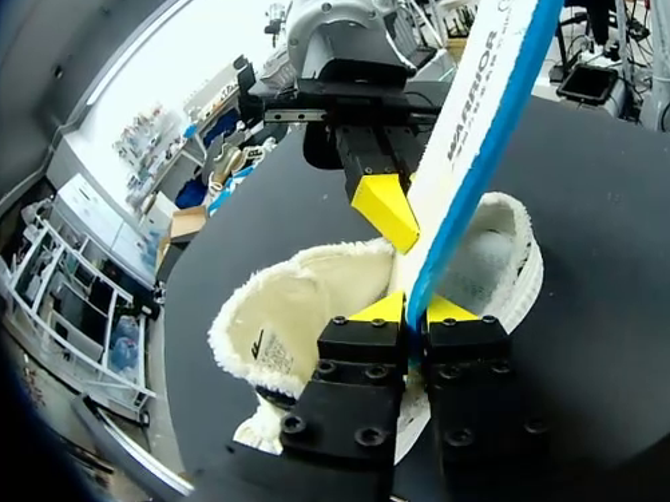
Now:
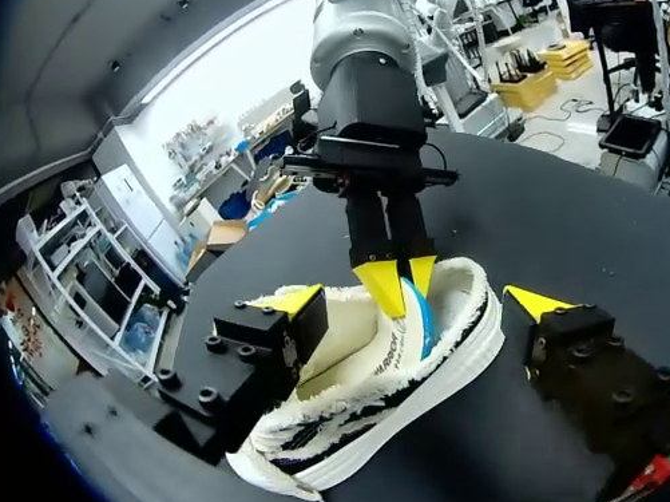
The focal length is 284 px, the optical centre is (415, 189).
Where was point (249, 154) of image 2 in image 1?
[198, 138]
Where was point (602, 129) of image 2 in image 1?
[555, 79]
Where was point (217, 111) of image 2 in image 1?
[161, 100]
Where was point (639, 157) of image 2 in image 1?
[598, 103]
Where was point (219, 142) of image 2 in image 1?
[167, 131]
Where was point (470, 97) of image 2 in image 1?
[418, 53]
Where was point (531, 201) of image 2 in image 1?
[522, 137]
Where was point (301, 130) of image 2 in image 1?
[249, 106]
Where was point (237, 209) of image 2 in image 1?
[194, 196]
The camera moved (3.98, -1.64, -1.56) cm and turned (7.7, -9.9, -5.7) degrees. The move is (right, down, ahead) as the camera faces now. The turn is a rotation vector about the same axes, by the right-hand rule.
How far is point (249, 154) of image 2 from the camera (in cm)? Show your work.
In image 1: (198, 138)
Lens distortion: too large to triangulate
Depth by eye ≈ 371.1 cm
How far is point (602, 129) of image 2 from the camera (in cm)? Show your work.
In image 1: (555, 79)
Lens distortion: too large to triangulate
Depth by eye ≈ 144.9 cm
